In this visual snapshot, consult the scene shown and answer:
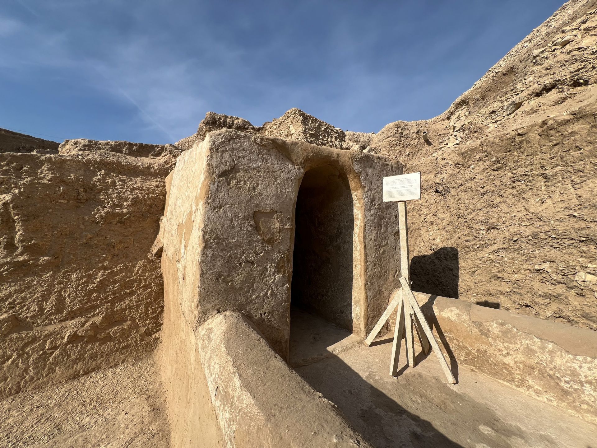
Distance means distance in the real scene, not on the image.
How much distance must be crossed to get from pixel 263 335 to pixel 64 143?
11.7 ft

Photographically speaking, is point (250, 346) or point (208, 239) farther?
point (208, 239)

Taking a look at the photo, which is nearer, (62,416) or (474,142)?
(62,416)

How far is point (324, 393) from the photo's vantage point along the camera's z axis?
85.0 inches

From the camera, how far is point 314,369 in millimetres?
2451

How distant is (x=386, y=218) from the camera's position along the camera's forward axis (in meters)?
3.08

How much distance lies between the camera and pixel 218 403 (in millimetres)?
1340

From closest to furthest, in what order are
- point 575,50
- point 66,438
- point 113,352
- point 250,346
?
point 250,346
point 66,438
point 113,352
point 575,50

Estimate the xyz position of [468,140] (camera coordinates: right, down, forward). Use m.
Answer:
(2.92, -1.44, 4.52)

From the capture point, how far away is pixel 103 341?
2.65 meters

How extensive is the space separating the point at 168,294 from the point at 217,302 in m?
1.15

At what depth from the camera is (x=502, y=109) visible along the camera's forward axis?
13.6 ft

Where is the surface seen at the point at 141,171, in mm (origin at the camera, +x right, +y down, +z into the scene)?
(-1919, -637, 3213)

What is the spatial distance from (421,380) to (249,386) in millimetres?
1776

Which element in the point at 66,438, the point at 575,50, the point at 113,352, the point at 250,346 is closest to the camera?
the point at 250,346

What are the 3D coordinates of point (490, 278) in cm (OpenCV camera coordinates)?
(251, 72, 343)

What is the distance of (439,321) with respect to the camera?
265 centimetres

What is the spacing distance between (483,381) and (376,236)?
158cm

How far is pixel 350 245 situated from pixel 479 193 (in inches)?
83.1

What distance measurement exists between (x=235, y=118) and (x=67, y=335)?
12.3 feet

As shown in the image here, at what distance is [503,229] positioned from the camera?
11.0 feet

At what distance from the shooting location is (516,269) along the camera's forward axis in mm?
3201

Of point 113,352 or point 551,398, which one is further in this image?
point 113,352
